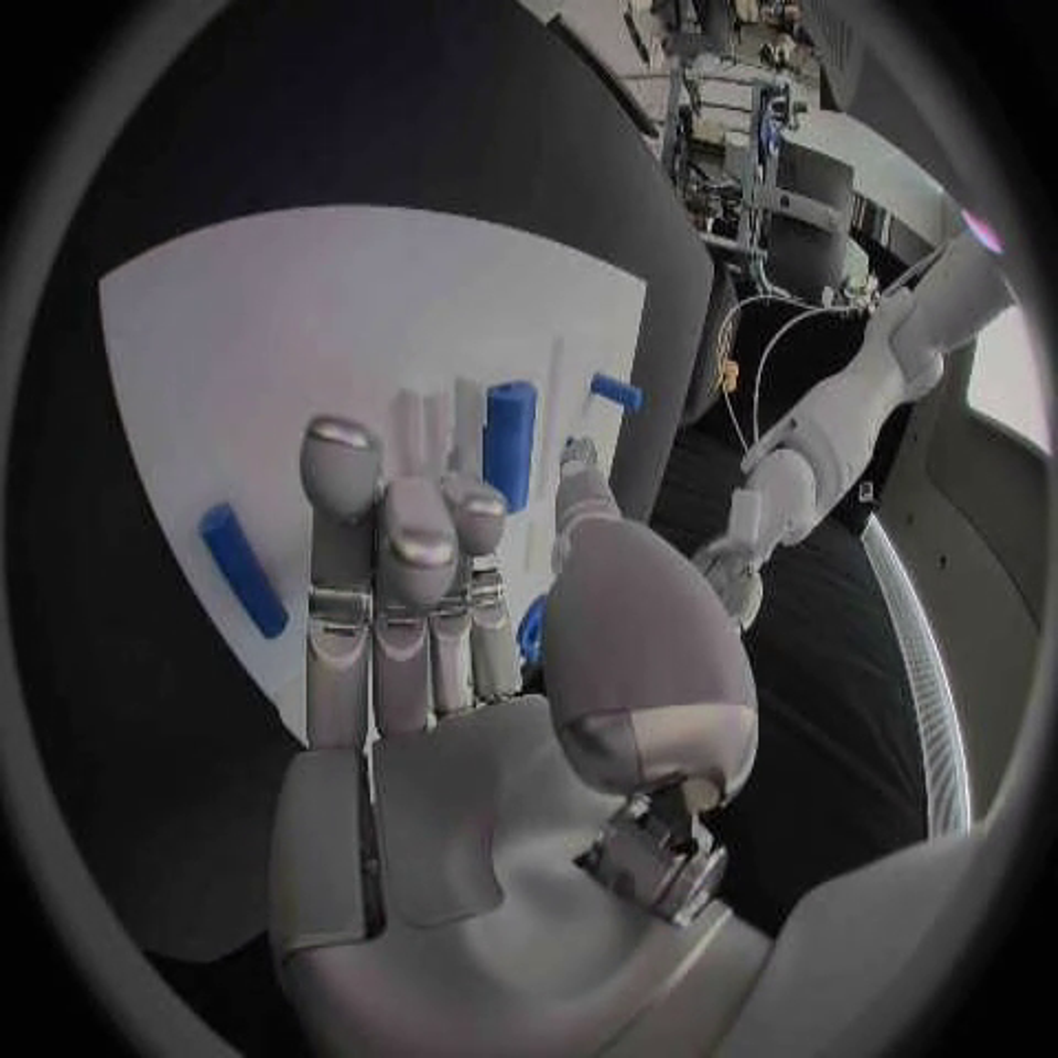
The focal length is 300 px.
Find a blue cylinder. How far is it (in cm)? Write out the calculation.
Location: (510, 444)
Edge pixels: (484, 444), (533, 448)
Apparent size = √((533 − 484)² + (448 − 444)²) = 49 px
Physical size ≈ 2.7 cm
Distance = focal length × physical size ÷ apparent size = 300 × 2.7 ÷ 49 = 16.5 cm
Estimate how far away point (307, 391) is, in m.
0.095
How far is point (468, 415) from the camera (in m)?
0.165
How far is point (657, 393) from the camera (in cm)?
43.1
